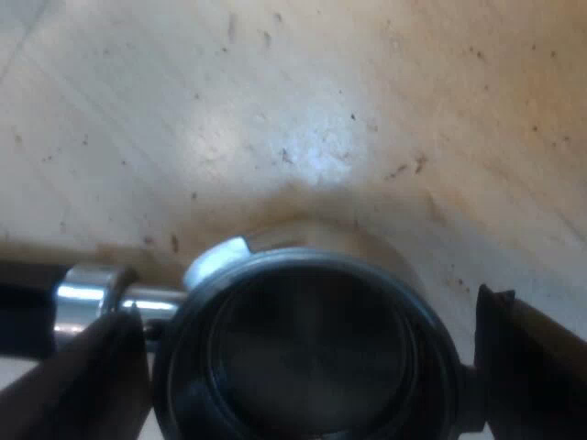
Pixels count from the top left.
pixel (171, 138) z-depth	14 cm.
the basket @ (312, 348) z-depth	13 cm.
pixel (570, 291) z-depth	13 cm.
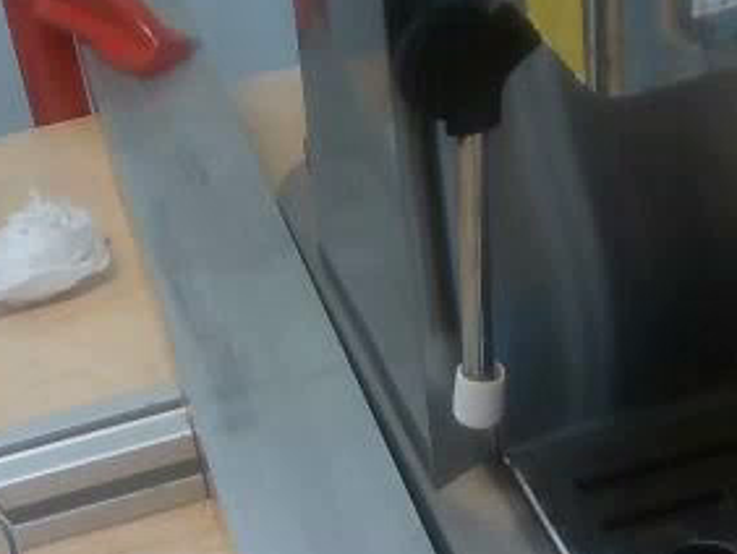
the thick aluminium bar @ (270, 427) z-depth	46 cm.
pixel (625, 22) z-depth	24 cm.
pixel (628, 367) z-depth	43 cm.
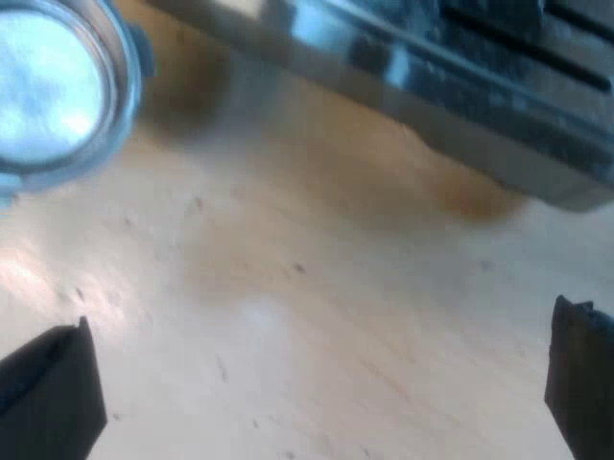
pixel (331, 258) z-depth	26 cm.
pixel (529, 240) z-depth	27 cm.
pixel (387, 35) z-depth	20 cm.
